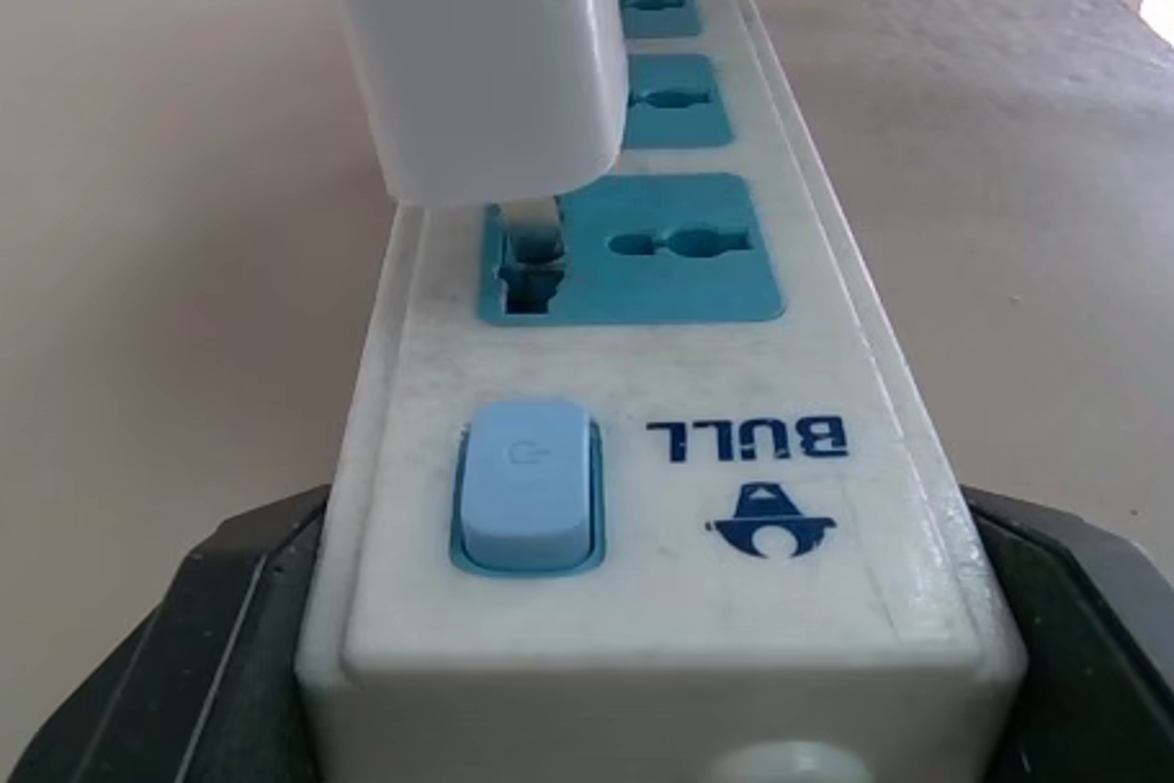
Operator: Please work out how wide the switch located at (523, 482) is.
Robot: 1.1 centimetres
